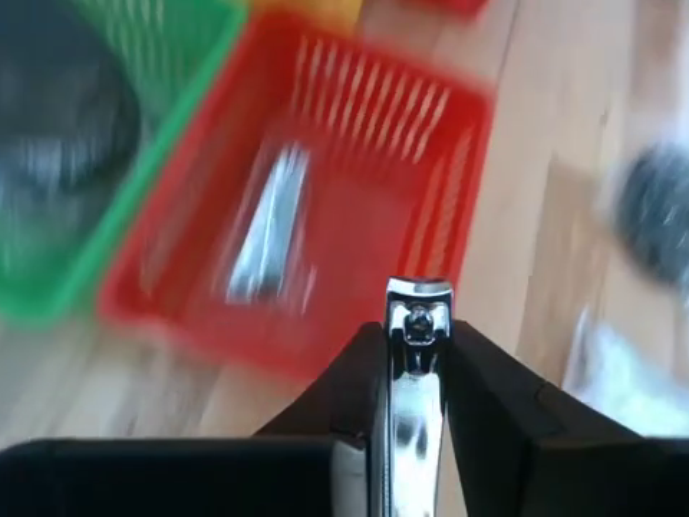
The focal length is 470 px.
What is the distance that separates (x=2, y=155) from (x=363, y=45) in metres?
0.151

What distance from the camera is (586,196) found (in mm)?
275

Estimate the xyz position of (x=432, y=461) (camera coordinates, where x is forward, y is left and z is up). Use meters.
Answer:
(0.113, -0.022, -0.050)

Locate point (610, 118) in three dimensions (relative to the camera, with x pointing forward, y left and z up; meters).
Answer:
(0.301, -0.180, 0.095)

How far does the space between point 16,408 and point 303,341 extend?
11.5 centimetres

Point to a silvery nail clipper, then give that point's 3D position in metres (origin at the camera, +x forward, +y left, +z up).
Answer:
(415, 365), at (0.106, -0.017, -0.025)

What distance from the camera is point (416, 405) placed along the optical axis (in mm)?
109

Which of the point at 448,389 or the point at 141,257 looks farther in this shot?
the point at 141,257

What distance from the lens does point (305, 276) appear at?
0.226 meters

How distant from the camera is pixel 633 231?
10.41 inches

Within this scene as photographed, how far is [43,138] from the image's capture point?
18.7 centimetres

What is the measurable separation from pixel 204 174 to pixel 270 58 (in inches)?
2.84

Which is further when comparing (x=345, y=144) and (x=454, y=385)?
(x=345, y=144)

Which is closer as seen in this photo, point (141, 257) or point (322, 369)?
point (141, 257)

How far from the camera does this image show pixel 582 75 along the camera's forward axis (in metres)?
0.311

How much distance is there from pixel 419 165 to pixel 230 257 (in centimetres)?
11.4

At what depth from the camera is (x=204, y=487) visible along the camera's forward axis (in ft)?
0.117

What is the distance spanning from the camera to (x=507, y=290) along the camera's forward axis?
24.4 cm
